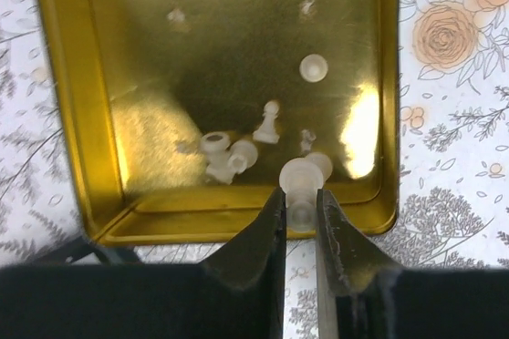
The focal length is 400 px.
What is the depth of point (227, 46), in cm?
23.4
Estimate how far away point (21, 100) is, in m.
0.245
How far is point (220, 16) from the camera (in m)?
0.230
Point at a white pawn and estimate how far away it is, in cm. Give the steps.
Position in the image: (265, 134)
Endpoints: (265, 104), (265, 142)
Apparent span = 142 - 104 = 38 px
True span ≈ 2.4 cm
Depth = focal length × true span / apparent span = 400 × 2.4 / 38 = 25.3 cm
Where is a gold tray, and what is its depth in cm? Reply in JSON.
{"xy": [190, 11], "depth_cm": 22.9}
